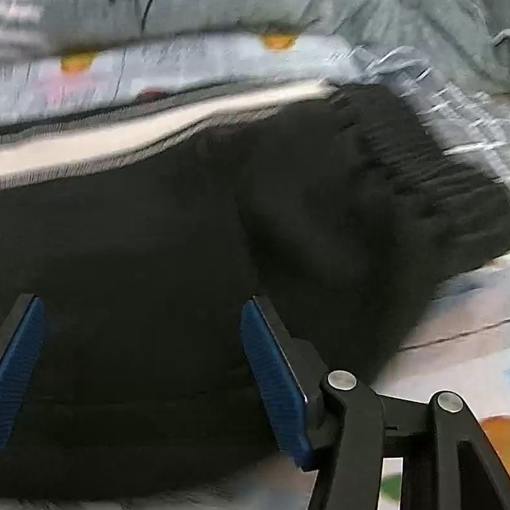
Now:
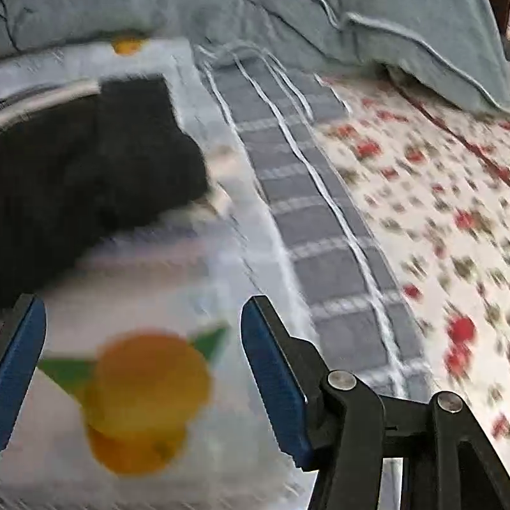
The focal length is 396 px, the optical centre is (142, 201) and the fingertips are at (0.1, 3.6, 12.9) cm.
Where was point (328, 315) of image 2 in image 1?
out of view
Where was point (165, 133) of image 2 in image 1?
[444, 162]
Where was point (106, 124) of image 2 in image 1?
[375, 140]
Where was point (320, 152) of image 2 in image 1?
out of view
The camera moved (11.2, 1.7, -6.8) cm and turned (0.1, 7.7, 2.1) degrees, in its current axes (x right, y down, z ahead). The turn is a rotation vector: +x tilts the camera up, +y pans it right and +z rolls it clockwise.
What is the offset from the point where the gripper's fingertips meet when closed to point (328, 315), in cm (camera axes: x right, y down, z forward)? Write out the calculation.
Same point in image 1: out of view, so can't triangulate
Depth by eye ≈ 16.2 cm
Right of the camera ≈ 8.5 cm
Down from the camera ≈ 5.2 cm
Offset = (right, down, depth) - fingertips = (8.5, 5.2, 16.2) - (0.1, 3.6, 12.9) = (8.4, 1.6, 3.3) cm
Would closing now pinch that exact spot? no
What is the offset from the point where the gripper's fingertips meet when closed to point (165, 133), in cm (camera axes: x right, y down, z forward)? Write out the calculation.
Same point in image 1: (444, 162)
Lens distortion: too large to triangulate
Depth by eye ≈ 23.6 cm
Right of the camera = (x - centre x) · depth / focal length = (165 - 142) · 23.6 / 396 = 1.4 cm
Down from the camera = (y - centre y) · depth / focal length = (133 - 201) · 23.6 / 396 = -4.1 cm
Offset = (right, down, depth) - fingertips = (1.4, -4.1, 23.6) - (0.1, 3.6, 12.9) = (1.3, -7.7, 10.7) cm
Would closing now pinch that exact spot? no
